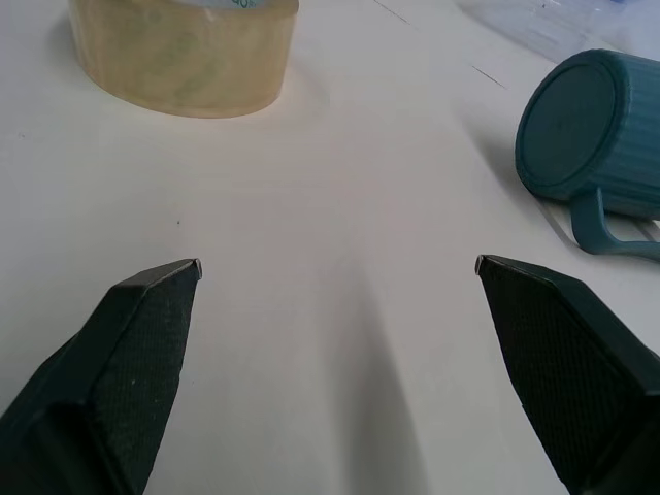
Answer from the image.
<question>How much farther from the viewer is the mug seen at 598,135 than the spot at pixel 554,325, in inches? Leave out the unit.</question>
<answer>4.8</answer>
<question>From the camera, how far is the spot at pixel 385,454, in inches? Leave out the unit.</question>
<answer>4.4</answer>
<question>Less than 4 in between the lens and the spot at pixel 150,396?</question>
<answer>Yes.</answer>
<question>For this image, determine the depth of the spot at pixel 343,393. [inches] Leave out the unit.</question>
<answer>4.7</answer>
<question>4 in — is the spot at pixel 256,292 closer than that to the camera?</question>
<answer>No.</answer>
